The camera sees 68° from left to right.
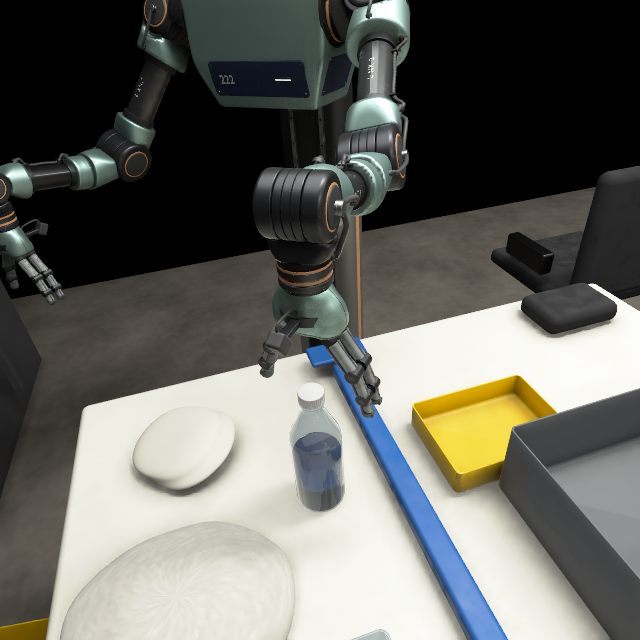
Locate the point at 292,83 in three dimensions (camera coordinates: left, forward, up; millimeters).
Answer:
(54, 919, 461)

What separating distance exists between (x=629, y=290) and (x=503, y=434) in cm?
111.4

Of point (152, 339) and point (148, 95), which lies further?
point (152, 339)

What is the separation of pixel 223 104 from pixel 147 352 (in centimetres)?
157.8

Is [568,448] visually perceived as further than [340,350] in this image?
Yes

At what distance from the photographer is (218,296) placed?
2.73 meters

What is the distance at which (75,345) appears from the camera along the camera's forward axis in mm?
2420

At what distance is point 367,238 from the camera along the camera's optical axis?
10.606 feet

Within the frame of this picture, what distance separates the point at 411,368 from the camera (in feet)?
3.22

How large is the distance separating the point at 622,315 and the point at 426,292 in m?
1.54

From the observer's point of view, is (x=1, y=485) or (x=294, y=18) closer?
(x=294, y=18)

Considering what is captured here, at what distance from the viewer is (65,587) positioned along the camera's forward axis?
654 mm

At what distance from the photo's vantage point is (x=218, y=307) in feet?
8.63

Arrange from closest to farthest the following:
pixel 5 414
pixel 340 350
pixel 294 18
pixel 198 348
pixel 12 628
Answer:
pixel 340 350, pixel 294 18, pixel 12 628, pixel 5 414, pixel 198 348

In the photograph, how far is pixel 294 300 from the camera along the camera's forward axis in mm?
494

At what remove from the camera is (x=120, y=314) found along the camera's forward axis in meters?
2.64

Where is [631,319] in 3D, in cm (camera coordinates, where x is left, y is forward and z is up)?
(-70.6, 106.9, 0.1)

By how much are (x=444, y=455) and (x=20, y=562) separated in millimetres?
1461

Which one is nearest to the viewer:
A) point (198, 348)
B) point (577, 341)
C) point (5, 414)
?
point (577, 341)

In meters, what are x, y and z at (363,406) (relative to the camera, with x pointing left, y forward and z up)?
(-0.050, 0.545, -0.100)

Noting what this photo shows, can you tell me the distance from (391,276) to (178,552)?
2311 millimetres

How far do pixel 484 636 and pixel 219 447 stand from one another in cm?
46.1

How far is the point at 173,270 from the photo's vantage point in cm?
303.1
